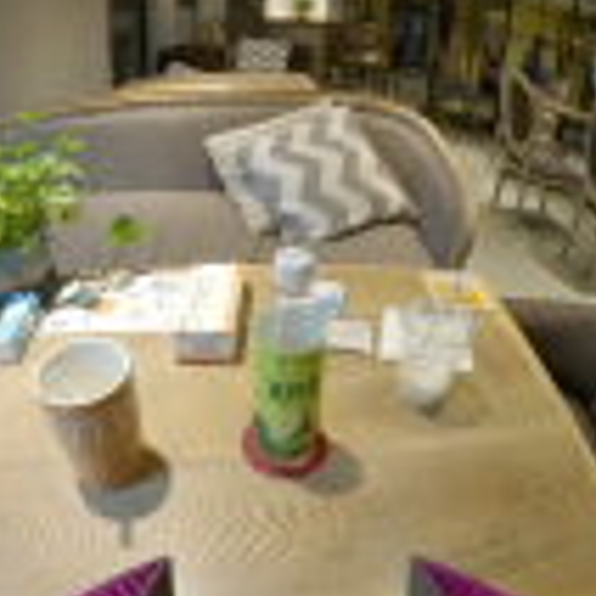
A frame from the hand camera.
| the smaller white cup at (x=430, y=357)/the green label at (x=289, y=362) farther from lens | smaller white cup |
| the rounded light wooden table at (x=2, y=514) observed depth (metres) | 0.386 |
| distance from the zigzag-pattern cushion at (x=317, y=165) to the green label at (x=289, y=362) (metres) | 1.083 |
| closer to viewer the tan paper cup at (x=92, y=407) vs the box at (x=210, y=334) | tan paper cup |
